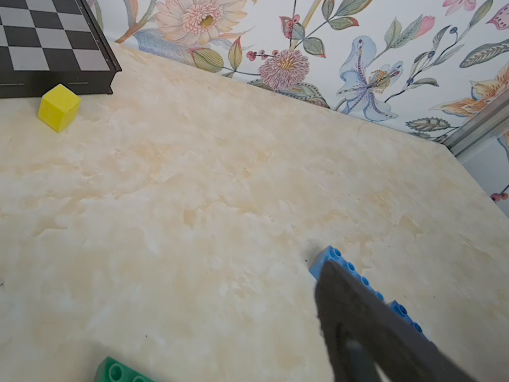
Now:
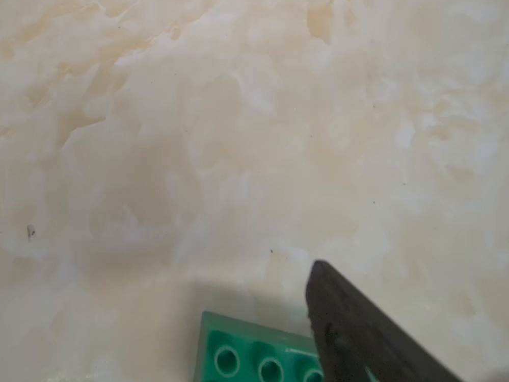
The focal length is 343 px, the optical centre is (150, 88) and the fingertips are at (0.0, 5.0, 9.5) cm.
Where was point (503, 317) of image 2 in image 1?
out of view
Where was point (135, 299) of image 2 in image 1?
[58, 346]
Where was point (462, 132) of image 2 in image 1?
[250, 296]
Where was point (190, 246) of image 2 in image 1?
[99, 320]
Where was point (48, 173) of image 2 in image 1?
[23, 249]
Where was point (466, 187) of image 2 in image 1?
[249, 327]
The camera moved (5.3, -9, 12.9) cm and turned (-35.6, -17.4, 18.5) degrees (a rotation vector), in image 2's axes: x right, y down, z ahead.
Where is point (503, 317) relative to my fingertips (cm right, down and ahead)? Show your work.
Match in image 1: out of view, so can't triangulate
Estimated depth ≈ 14.2 cm
Right of the camera ≈ 14.6 cm
Down from the camera ≈ 8.9 cm
From the fingertips = (right, down, depth) - fingertips = (14.6, 8.9, 14.2) - (0.0, 5.0, 9.5) = (14.6, 3.9, 4.7) cm
Is that point where the fingertips would close? no
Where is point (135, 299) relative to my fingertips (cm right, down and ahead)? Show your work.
Match in image 1: (58, 346)
Lens distortion: small
Without the rotation = (58, 346) rotated by (35.6, 17.4, -18.5) degrees = (211, 94)
Parallax in y = 94 - 299 = -205 px
Pixels from centre = 94 - 88 = 6 px
Depth = (focal length * move down - pixels from centre * move ahead) / parallax = (343 * (-9) - 6 * 12.9) / (-205) = (-3087 - 77.4) / (-205) = -3164.4 / (-205) = 15.4 cm
Right of the camera ≈ -0.7 cm
Down from the camera ≈ 8.8 cm
From the fingertips = (right, down, depth) - fingertips = (-0.7, 8.8, 15.4) - (0.0, 5.0, 9.5) = (-0.7, 3.8, 5.9) cm
Is that point where the fingertips would close? no
